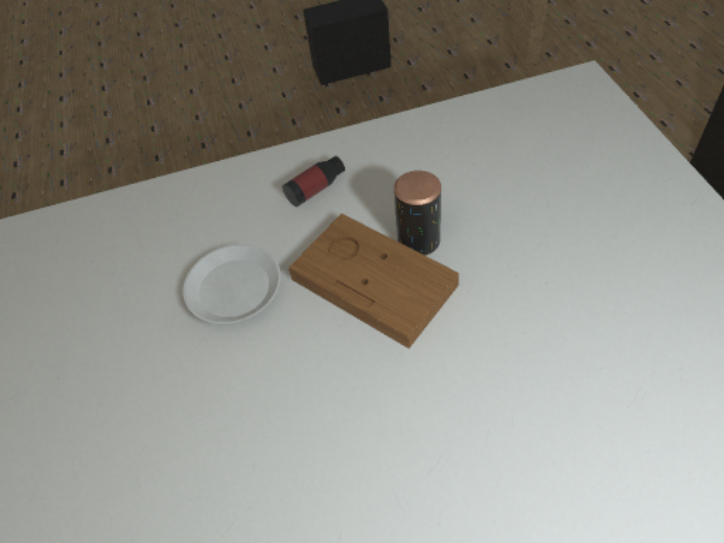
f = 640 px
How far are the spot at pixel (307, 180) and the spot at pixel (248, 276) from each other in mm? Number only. 186
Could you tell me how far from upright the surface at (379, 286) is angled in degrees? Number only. 90
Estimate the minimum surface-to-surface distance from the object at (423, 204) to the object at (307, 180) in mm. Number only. 150
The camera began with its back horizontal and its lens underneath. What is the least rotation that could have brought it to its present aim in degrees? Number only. 37
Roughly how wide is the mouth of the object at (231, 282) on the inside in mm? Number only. 139
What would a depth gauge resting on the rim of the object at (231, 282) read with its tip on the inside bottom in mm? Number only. 14
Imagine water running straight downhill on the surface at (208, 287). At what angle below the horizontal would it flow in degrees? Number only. 1
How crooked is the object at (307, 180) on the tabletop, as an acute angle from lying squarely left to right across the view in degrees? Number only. 41
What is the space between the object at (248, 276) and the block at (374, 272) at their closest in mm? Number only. 14
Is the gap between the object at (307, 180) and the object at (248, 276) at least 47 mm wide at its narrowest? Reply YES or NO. YES
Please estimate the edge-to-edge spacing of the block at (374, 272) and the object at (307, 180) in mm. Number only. 75
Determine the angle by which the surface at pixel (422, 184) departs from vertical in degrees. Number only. 90
